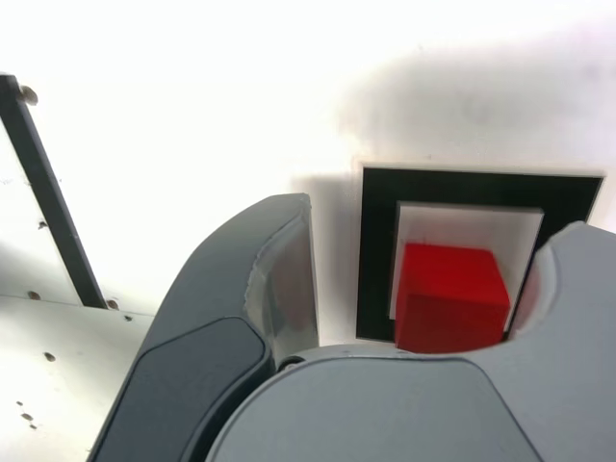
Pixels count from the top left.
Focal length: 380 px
Prompt: How far off is the spot at <372, 341> from whoever took this picture, in meters? Number only.
Response: 0.22

Prompt: How far off is the spot at <410, 225> from whoever took this picture, in meters? Number only.
Response: 0.18

Prompt: How far off is the spot at <22, 277> from whoever took this picture, in meters? Number only.
Response: 0.26

Prompt: How far off is the spot at <504, 56> from whoever took this picture, in meters? Number only.
Response: 0.14

Prompt: How far off is the spot at <116, 374> from whoever took this picture, in meters? Number only.
Response: 0.29

Prompt: How far off is the spot at <529, 37> from whoever took this picture, in meters? Number only.
Response: 0.13

Prompt: Give the depth of the spot at <215, 88> relative to the camera. Measure in meters. Number only.
Response: 0.17

